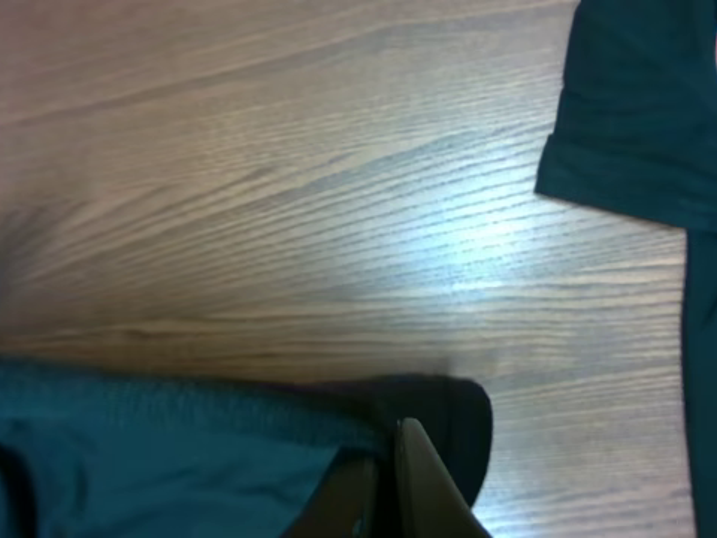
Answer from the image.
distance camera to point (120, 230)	45.7 cm.
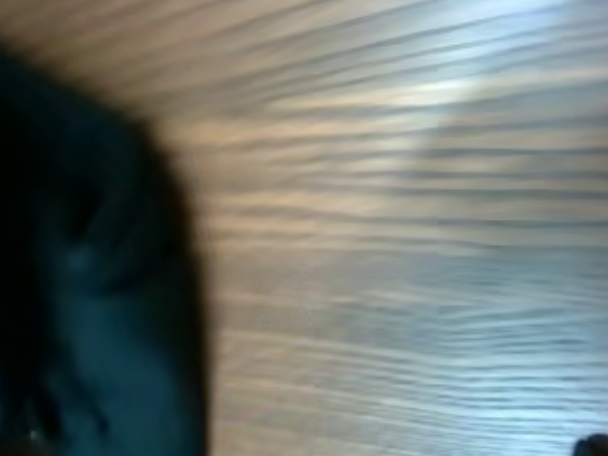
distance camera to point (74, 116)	23.9 cm.
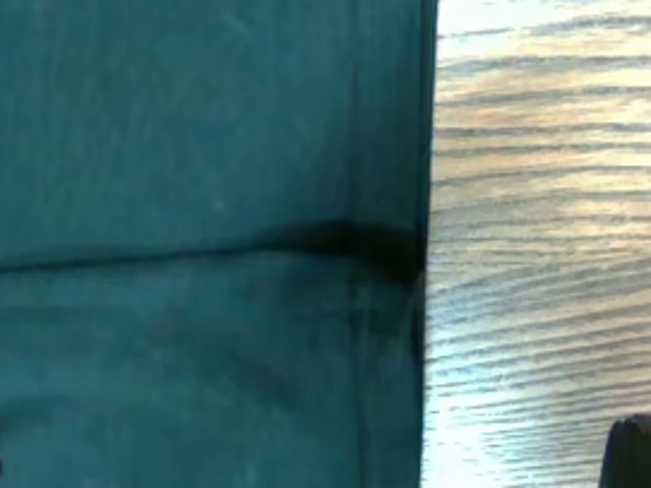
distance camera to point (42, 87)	22.2 cm.
